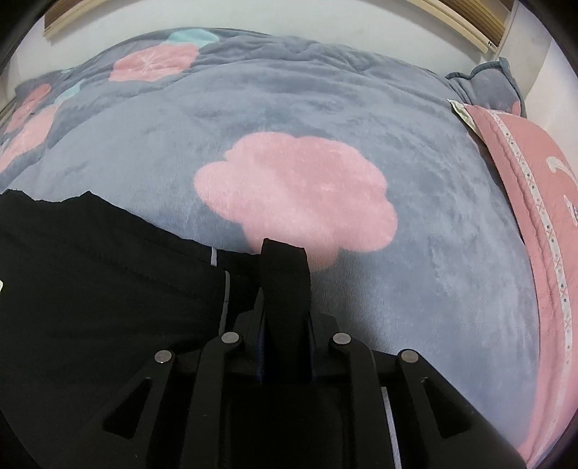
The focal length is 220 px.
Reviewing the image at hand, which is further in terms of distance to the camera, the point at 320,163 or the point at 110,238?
the point at 320,163

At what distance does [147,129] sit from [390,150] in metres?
0.257

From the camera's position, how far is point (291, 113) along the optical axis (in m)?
0.215

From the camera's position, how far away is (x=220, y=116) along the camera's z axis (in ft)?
0.656

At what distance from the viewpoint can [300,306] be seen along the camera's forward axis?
105 mm

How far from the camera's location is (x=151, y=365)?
0.062 metres

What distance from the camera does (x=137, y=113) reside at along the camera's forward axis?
19.0 centimetres

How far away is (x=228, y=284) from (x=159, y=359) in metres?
0.061

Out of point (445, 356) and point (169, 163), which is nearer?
point (445, 356)

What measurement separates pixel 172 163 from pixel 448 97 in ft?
1.824

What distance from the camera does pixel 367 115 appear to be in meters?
0.238

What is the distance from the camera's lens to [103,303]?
9.1 cm

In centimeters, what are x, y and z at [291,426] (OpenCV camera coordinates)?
(0.1, 6.4, 5.6)

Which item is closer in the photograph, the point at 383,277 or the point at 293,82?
the point at 383,277

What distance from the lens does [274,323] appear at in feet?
0.325

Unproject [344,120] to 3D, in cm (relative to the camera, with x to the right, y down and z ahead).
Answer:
(6.3, -13.6, 22.3)

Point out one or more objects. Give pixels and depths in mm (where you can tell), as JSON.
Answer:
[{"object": "grey cushion", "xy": [484, 83]}, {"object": "blanket", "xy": [415, 271], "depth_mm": 143}, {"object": "pink quilted pillow", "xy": [542, 202]}]

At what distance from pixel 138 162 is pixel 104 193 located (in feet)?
0.134
